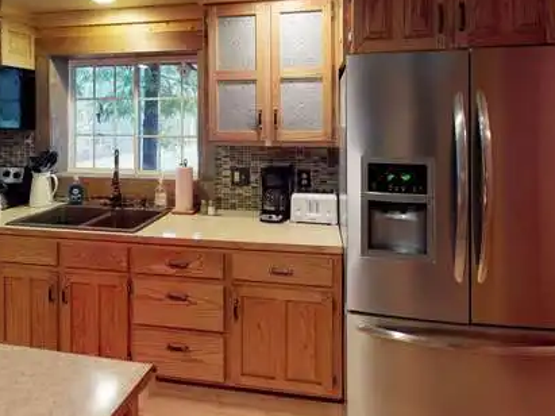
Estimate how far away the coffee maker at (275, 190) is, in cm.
308.0
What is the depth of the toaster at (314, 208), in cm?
296.1
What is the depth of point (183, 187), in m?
3.275
